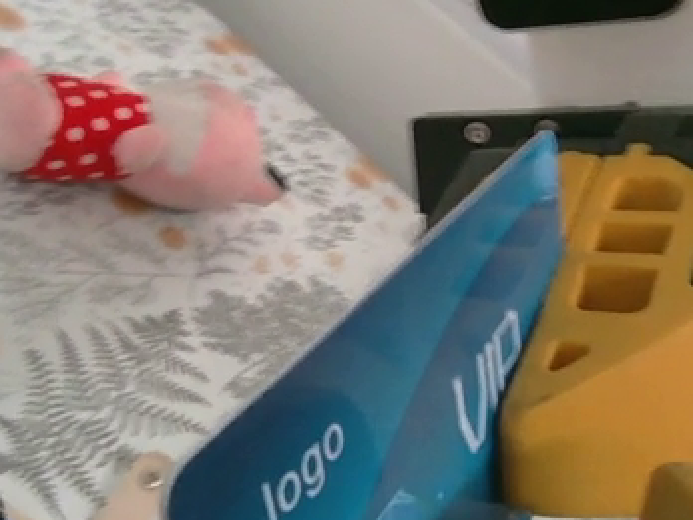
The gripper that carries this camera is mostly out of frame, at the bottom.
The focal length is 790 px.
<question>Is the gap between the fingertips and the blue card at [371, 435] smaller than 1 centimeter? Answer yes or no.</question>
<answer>no</answer>
